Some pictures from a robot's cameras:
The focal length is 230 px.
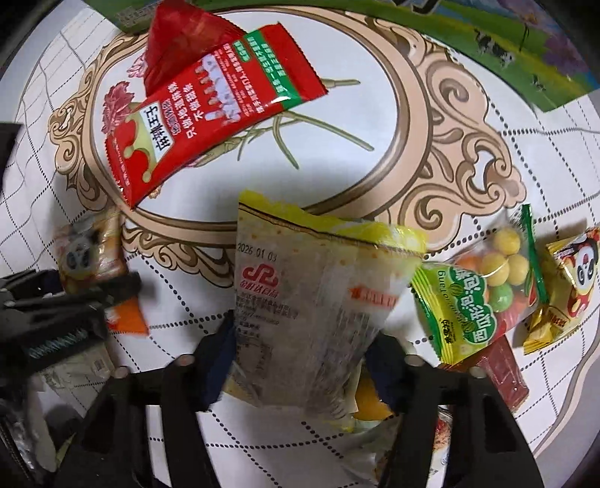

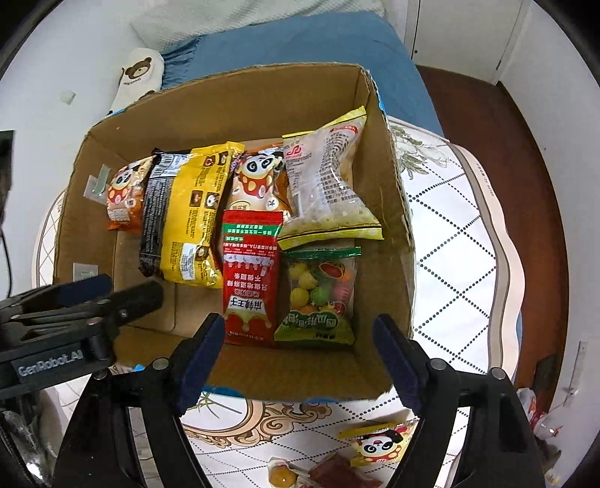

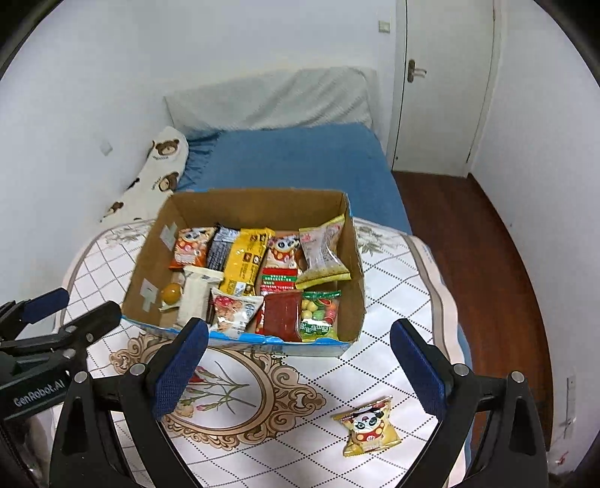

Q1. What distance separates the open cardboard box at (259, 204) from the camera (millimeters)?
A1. 407 millimetres

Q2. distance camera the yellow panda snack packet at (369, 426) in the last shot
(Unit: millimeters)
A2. 247 millimetres

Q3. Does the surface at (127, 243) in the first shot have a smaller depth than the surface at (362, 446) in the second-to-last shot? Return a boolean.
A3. True

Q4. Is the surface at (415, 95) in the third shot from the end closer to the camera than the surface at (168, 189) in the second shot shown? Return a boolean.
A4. True

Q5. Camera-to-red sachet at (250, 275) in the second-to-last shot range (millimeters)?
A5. 208 millimetres

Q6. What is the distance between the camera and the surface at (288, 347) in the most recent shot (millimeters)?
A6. 279 millimetres

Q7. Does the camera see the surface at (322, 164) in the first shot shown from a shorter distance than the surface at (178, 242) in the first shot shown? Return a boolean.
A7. True

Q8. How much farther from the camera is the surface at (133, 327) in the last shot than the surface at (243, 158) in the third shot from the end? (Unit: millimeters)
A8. 245 millimetres

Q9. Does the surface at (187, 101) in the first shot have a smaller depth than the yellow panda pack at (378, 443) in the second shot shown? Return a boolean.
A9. True

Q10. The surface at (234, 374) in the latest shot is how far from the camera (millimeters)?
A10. 315 millimetres

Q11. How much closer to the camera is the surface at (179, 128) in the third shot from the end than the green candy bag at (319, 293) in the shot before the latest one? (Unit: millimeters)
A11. 101 millimetres

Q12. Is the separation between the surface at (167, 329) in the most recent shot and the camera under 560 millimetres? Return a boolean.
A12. True

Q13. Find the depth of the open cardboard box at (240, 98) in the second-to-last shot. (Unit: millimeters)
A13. 181 millimetres

